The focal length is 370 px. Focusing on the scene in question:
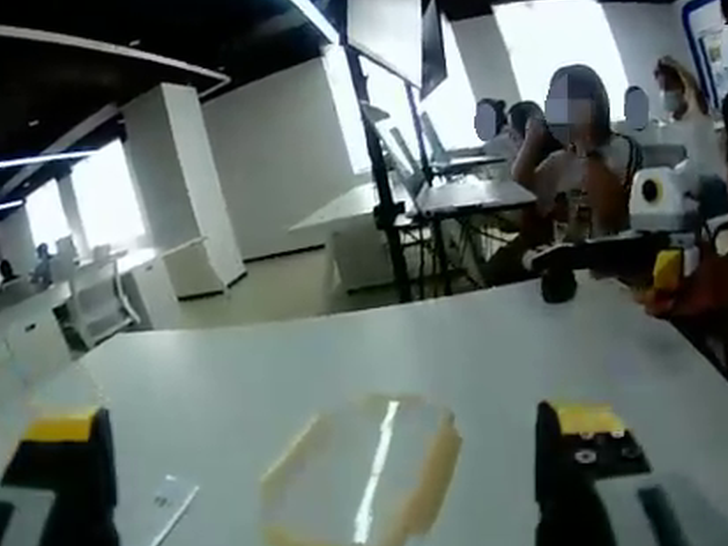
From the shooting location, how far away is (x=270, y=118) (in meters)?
4.91

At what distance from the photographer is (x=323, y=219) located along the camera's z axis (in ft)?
7.50

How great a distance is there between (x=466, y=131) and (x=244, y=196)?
3331 millimetres

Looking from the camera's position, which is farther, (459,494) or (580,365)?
(580,365)

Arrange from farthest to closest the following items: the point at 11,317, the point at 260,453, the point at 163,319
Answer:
1. the point at 163,319
2. the point at 11,317
3. the point at 260,453

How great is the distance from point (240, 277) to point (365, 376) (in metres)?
4.61

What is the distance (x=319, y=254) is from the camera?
5.03m

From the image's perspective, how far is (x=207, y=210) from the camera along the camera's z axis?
168.21 inches

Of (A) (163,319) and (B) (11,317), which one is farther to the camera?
(A) (163,319)

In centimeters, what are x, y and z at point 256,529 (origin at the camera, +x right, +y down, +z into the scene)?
(-8.7, 23.4, 26.7)

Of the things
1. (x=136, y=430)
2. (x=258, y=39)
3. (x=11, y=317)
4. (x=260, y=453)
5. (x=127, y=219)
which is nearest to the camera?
(x=260, y=453)

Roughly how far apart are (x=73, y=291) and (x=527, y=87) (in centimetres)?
542.5

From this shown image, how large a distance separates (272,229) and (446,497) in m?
5.38

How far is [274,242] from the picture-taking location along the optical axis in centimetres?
543.5

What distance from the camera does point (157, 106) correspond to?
12.125 feet

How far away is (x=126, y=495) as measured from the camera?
0.30 m

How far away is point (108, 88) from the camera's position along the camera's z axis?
3.21 metres

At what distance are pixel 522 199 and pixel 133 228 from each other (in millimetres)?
6018

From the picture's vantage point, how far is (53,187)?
461.6cm

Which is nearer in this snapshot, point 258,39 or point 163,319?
point 163,319

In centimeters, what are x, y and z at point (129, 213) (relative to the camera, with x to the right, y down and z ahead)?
(-374.8, -89.8, 506.6)

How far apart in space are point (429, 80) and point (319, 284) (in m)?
2.58

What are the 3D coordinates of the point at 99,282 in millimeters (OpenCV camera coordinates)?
(-1848, 108, 2144)
